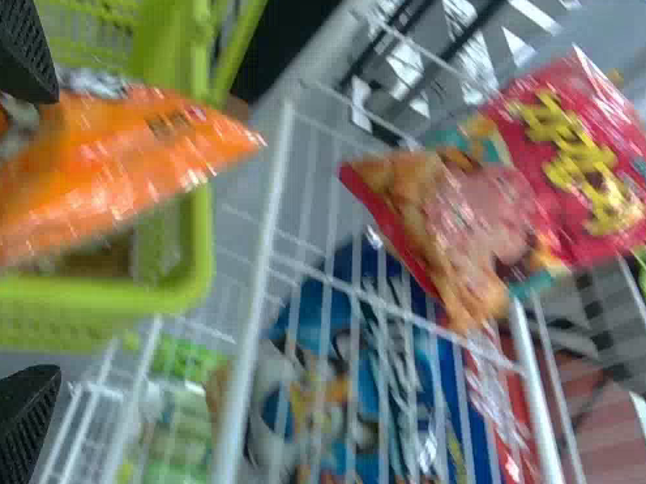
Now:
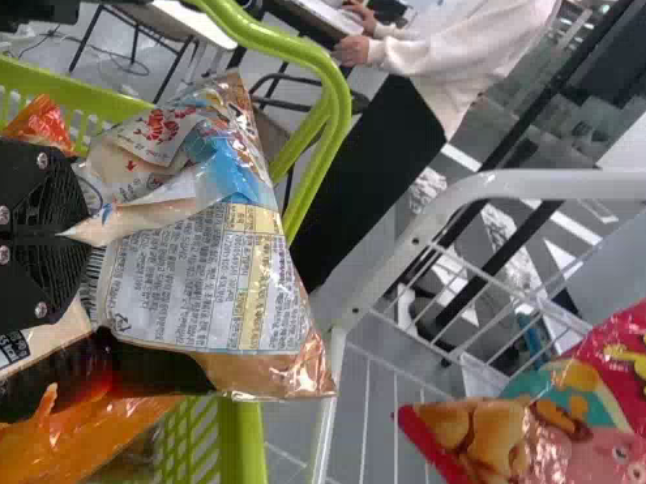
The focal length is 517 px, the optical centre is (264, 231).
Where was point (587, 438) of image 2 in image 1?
[478, 172]
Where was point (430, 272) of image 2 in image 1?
[385, 64]
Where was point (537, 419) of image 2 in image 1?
[443, 162]
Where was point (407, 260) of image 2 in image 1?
[347, 33]
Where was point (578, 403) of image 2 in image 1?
[477, 148]
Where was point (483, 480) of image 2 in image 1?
[399, 209]
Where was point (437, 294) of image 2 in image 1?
[391, 87]
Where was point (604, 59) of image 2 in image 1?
out of view
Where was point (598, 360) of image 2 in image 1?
[498, 114]
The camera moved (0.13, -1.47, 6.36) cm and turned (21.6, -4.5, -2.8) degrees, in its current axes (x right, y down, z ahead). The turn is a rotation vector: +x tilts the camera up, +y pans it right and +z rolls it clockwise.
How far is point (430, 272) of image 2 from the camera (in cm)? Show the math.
In image 1: (385, 64)
Lens distortion: small
With the camera's turn undone = (385, 64) rotated by (-21.6, 4.5, 2.8) degrees = (426, 270)
Parallax in x = 426 - 430 = -4 px, too small to triangulate
Estimated depth ~ 285.9 cm
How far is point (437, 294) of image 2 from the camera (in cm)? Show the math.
In image 1: (391, 87)
Lens distortion: small
With the camera's turn undone = (391, 87) rotated by (-21.6, 4.5, 2.8) degrees = (433, 292)
Parallax in x = 433 - 437 = -4 px, too small to triangulate
Estimated depth ~ 266.7 cm
